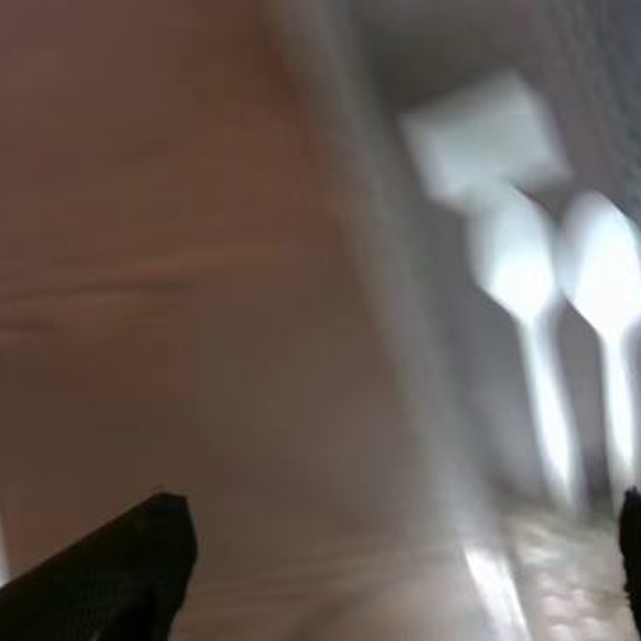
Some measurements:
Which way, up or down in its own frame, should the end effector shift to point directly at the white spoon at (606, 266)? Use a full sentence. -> In the end effector's frame, the vertical direction toward the white spoon at (606, 266) is down.
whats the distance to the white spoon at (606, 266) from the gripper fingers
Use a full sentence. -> The straight-line distance between the gripper tips and the white spoon at (606, 266) is 0.222 m.
